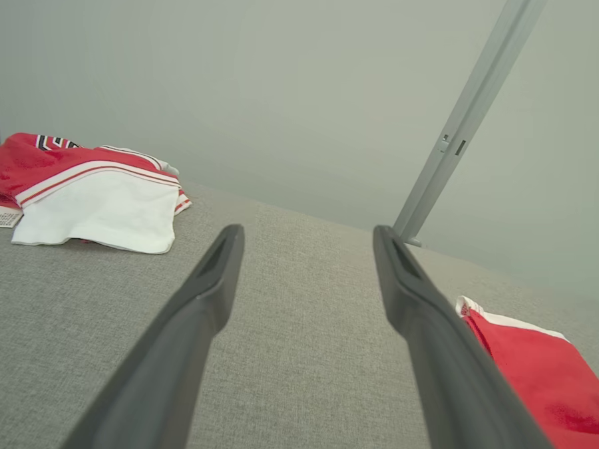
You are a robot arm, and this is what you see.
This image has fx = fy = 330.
[request] If I'm looking through this camera, how far away is point 121,309 in millimetres? Reply in plain English.
[reply] 241 mm.
[request] Using depth, how far is point 230,354 from point 117,28 in millimetres? Reply in plain English.
[reply] They're about 678 mm apart.
[request] Distance from camera: which is greater, point 117,28 or point 127,243? Reply in plain English.
[reply] Point 117,28 is the farther one.
[request] Depth of point 141,279 from the viewer in millimetres? Reply in plain English.
[reply] Estimated at 271 mm.
[request] distance from point 45,385 to point 561,438 in millimetres? Reply in plain English.
[reply] 334 mm
[request] Is point 230,354 out past 150 mm from the camera?
[reply] yes
[request] From the camera, how far is point 561,438 in millimetres? Reply in plain English.
[reply] Depth: 217 mm.
